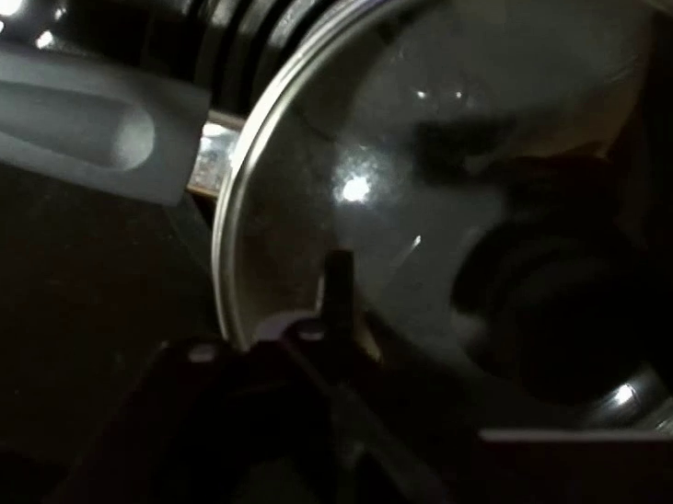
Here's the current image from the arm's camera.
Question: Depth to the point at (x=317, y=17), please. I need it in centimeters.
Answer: 26.8

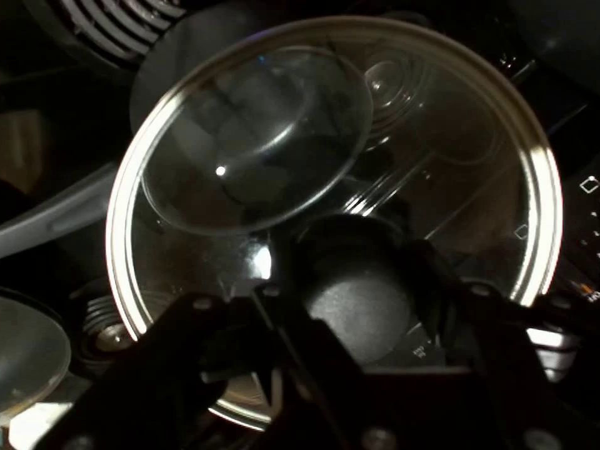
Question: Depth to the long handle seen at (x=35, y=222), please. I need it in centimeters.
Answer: 30.9

